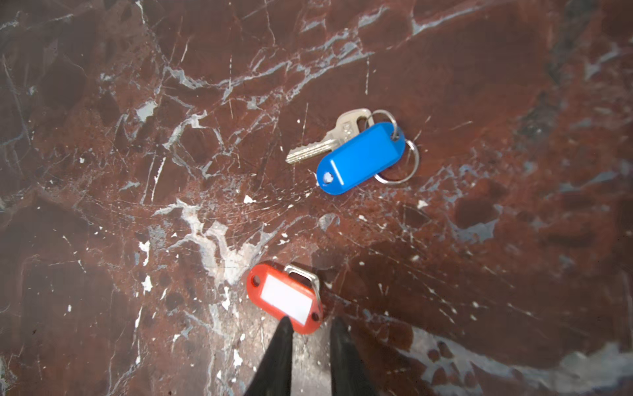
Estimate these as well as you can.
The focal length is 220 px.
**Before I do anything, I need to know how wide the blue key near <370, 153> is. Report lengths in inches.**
About 0.8 in.

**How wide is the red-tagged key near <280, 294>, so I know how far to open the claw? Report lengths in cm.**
About 2.9 cm.

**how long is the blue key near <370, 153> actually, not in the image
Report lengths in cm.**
About 4.9 cm.

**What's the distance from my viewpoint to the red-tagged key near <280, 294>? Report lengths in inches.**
About 4.8 in.

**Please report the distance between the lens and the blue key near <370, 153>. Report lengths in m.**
About 0.114 m.

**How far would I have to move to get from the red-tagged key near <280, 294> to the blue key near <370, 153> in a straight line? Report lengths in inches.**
About 3.4 in.

